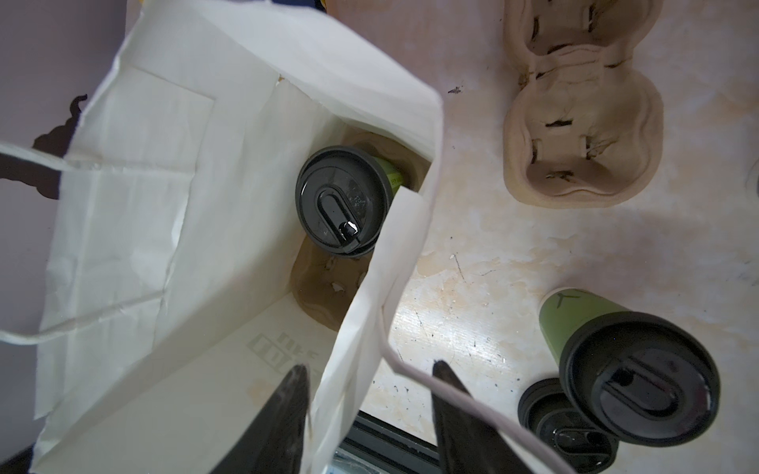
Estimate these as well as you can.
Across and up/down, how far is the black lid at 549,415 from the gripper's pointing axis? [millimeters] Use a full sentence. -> In the gripper's own frame, pointing the fingers straight at the black lid at 549,415 calls for a shift of 194 mm to the right and 208 mm down.
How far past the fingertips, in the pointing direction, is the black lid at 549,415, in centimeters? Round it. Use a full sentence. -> Ignoring sideways offset, the black lid at 549,415 is ahead of the fingertips along the approach axis by 10 cm.
